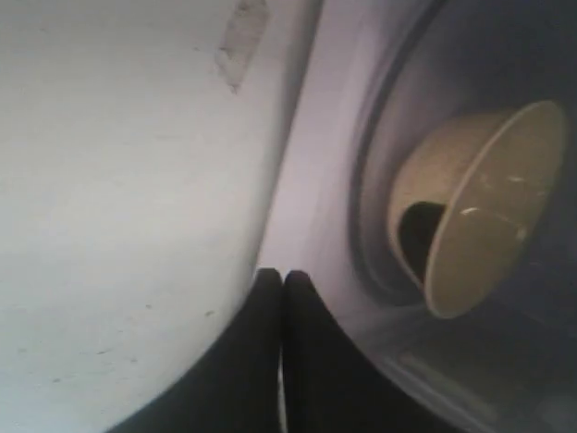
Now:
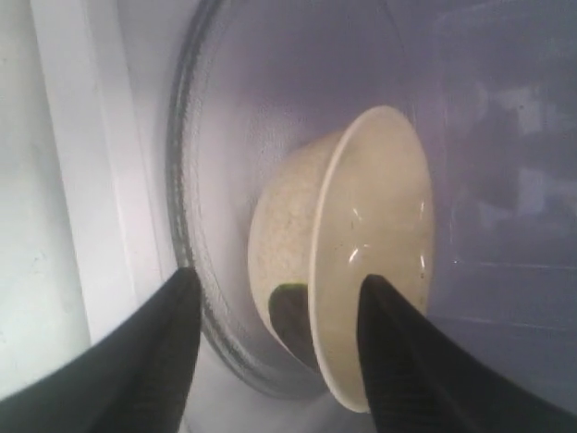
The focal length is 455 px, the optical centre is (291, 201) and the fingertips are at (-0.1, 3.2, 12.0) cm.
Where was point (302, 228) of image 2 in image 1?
[458, 166]
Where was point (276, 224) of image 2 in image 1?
[435, 160]
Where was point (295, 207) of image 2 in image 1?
[456, 152]
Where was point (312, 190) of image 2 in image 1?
[476, 143]
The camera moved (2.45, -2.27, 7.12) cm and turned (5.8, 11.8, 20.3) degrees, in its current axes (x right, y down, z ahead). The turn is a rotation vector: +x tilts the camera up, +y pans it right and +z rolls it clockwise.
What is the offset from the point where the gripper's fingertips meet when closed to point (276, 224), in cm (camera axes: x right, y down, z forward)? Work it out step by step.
Match in image 1: (435, 160)
Lens distortion: small
Without the rotation = (435, 160) rotated by (-5.8, -11.8, -20.3) degrees = (324, 177)
Disparity in x = 324 - 276 = 48 px
Pixels from centre = 324 - 291 = 33 px
Depth = (focal length * move right - pixels from centre * move ahead) / disparity = (455 * 2.45 - 33 * 7.12) / 48 = (1114.75 - 234.96) / 48 = 879.79 / 48 = 18.3 cm
Right of the camera = (x - centre x) * depth / focal length = (276 - 291) * 18.3 / 455 = -0.6 cm
Down from the camera = (y - centre y) * depth / focal length = (224 - 201) * 18.3 / 455 = 0.9 cm
Offset = (right, down, depth) - fingertips = (-0.6, 0.9, 18.3) - (-0.1, 3.2, 12.0) = (-0.5, -2.3, 6.3) cm
Is that point where the fingertips would close? no
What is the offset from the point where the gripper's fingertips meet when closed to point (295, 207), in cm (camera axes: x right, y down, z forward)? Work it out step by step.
Match in image 1: (456, 152)
Lens distortion: small
Without the rotation = (456, 152) rotated by (-5.8, -11.8, -20.3) degrees = (339, 164)
Disparity in x = 339 - 295 = 44 px
Pixels from centre = 339 - 291 = 48 px
Depth = (focal length * move right - pixels from centre * move ahead) / disparity = (455 * 2.45 - 48 * 7.12) / 44 = (1114.75 - 341.76) / 44 = 772.99 / 44 = 17.6 cm
Right of the camera = (x - centre x) * depth / focal length = (295 - 291) * 17.6 / 455 = 0.2 cm
Down from the camera = (y - centre y) * depth / focal length = (207 - 201) * 17.6 / 455 = 0.2 cm
Offset = (right, down, depth) - fingertips = (0.2, 0.2, 17.6) - (-0.1, 3.2, 12.0) = (0.3, -3.0, 5.6) cm
Is that point where the fingertips would close? no
